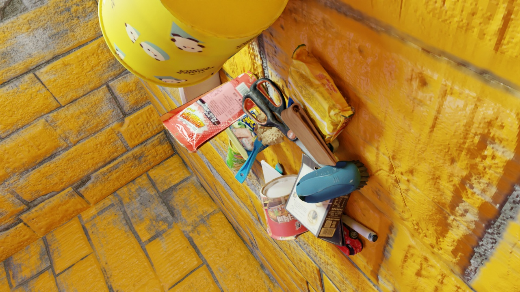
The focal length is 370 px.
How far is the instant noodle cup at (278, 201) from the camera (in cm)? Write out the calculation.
Edge pixels: (276, 177), (289, 240)
True span ~ 15.1 cm
Span in the image = sqrt((289 - 276)**2 + (240 - 177)**2) = 64 px
Distance = focal length * true span / span in the image = 370 * 15.1 / 64 = 87.3 cm
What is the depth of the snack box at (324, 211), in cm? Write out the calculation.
Edge pixels: (303, 154), (332, 237)
True span ~ 16.9 cm
Span in the image = sqrt((332 - 303)**2 + (237 - 154)**2) = 88 px
Distance = focal length * true span / span in the image = 370 * 16.9 / 88 = 71.1 cm
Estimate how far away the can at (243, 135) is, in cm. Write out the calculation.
Edge pixels: (225, 130), (247, 158)
True span ~ 8.6 cm
Span in the image = sqrt((247 - 225)**2 + (158 - 130)**2) = 36 px
Distance = focal length * true span / span in the image = 370 * 8.6 / 36 = 88.4 cm
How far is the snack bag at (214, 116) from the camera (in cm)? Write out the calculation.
Edge pixels: (165, 127), (256, 79)
True span ~ 21.4 cm
Span in the image = sqrt((256 - 165)**2 + (127 - 79)**2) = 103 px
Distance = focal length * true span / span in the image = 370 * 21.4 / 103 = 76.9 cm
